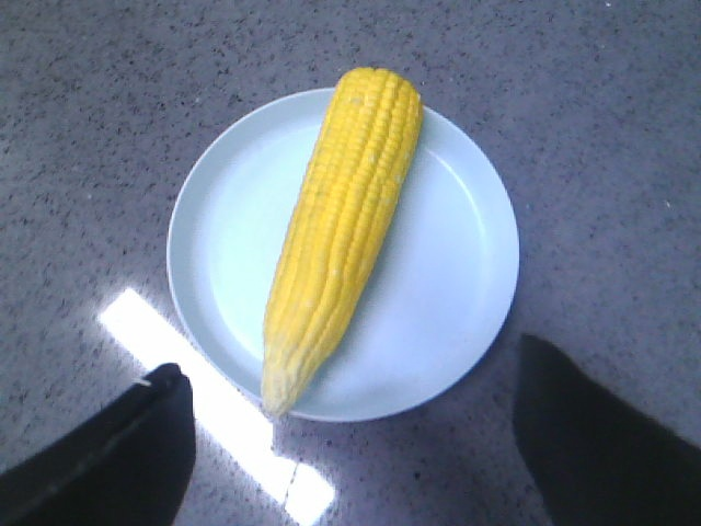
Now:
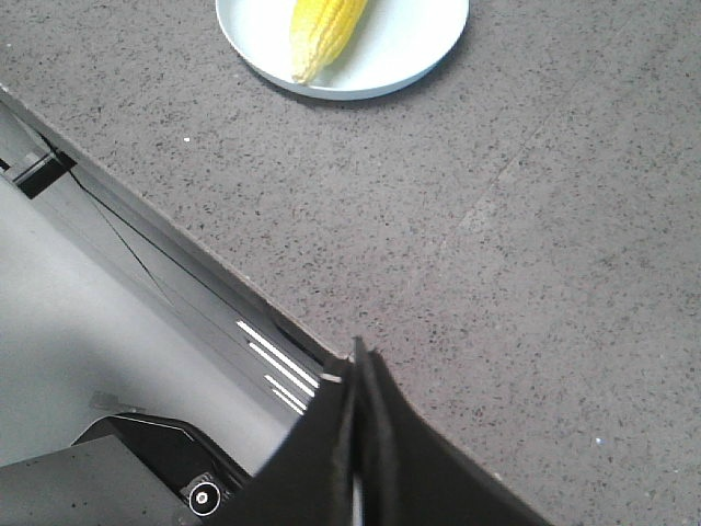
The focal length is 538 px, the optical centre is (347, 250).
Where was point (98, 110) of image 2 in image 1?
[16, 406]
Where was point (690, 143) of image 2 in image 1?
out of view
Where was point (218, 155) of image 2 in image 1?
hidden
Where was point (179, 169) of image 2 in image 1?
hidden
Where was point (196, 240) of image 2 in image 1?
out of view
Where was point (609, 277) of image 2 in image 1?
out of view
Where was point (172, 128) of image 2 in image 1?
hidden
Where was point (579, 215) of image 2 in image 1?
out of view
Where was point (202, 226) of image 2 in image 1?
out of view
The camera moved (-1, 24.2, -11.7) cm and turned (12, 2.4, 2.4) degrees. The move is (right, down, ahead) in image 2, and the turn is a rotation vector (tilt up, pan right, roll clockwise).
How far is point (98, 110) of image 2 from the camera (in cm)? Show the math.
Same point in image 1: (16, 406)
Lens distortion: small
Without the rotation = (16, 406) rotated by (-12, -2.4, -2.4) degrees = (-39, 562)
Shift in y = 562 - 110 = 452 px
Pixels from centre = 562 - 250 = 312 px
Depth = (focal length × move down - pixels from centre × move ahead) / shift = (538 × 24.2 - 312 × (-11.7)) / 452 = (13019.6 - (-3650.4)) / 452 = 16670 / 452 = 36.9 cm
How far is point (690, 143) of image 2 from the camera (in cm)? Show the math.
Same point in image 1: out of view, so can't triangulate
Depth ≈ 36.9 cm
